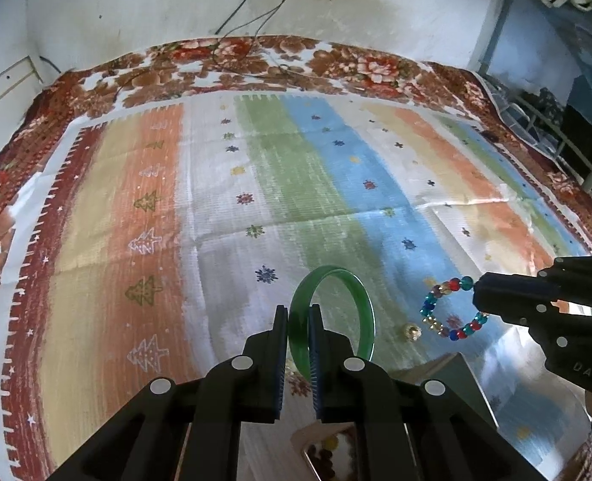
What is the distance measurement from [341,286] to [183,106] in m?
0.513

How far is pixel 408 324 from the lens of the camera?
0.849 ft

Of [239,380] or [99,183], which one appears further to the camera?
[99,183]

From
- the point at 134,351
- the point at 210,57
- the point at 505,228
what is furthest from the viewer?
the point at 210,57

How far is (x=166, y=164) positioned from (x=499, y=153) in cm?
97.3

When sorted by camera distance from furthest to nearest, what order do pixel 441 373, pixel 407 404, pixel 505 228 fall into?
pixel 505 228 > pixel 441 373 > pixel 407 404

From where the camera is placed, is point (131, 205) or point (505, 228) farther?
point (505, 228)

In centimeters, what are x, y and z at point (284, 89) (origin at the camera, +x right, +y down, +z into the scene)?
(-3.0, -40.4, 61.6)

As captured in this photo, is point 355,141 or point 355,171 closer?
point 355,171

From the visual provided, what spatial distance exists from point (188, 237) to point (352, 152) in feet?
1.045

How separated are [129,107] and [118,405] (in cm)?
63.1

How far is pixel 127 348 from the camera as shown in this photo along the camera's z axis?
0.196 metres

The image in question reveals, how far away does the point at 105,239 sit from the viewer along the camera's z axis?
0.882ft

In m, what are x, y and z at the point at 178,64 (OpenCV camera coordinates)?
(-0.378, -0.575, 0.648)

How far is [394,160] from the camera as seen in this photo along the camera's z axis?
1.507 ft

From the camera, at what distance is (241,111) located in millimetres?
502

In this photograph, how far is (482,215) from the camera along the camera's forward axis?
411mm

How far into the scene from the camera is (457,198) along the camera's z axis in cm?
42.4

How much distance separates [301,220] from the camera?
0.330 metres

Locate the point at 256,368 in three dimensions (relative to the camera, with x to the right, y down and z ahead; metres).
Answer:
(-0.013, 0.041, 0.077)

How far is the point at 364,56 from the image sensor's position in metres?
0.793

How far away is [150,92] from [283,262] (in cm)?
62.3

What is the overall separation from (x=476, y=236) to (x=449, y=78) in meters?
1.001
